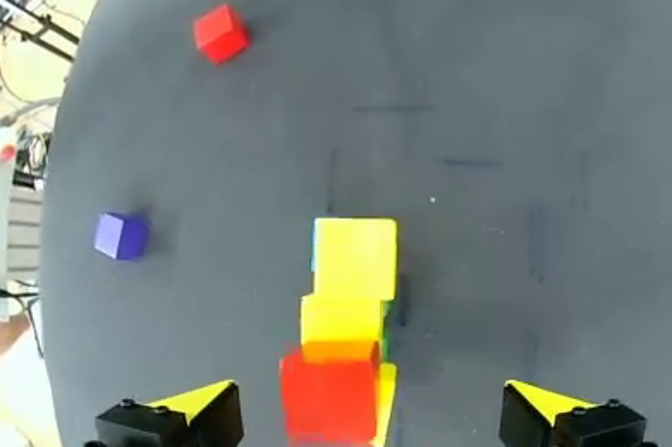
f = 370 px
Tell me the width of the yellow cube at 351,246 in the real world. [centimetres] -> 3.1 centimetres.
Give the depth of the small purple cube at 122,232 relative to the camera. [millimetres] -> 211 millimetres.
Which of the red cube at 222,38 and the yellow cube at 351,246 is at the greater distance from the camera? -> The red cube.
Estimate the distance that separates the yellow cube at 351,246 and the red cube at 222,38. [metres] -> 0.201 metres.
